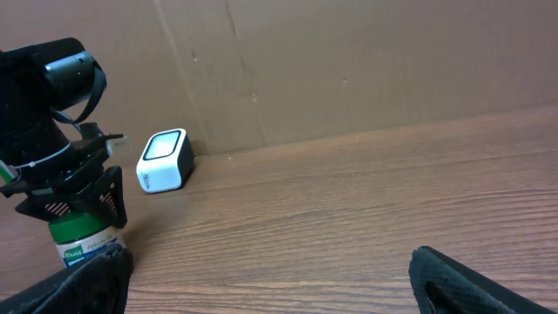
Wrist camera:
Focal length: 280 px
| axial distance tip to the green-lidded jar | 18.7 cm |
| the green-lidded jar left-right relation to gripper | left |
